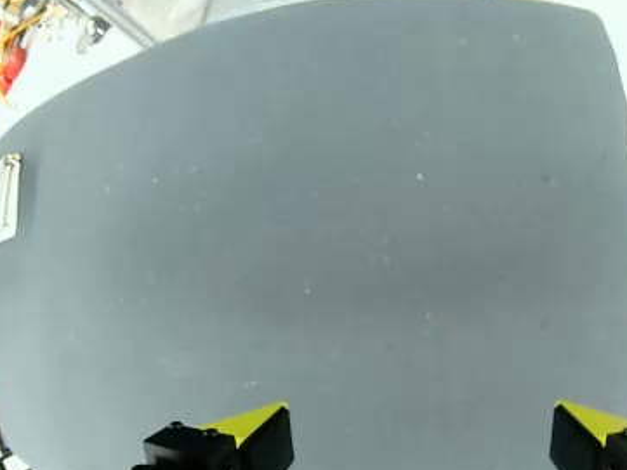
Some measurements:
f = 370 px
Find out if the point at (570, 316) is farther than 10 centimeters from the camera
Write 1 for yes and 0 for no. 1
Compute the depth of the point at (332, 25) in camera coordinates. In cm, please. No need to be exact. around 37 centimeters
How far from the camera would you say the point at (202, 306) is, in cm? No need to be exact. around 37 centimeters
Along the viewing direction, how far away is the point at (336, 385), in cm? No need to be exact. around 32 centimeters
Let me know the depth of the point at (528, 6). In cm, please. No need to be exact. around 31 centimeters
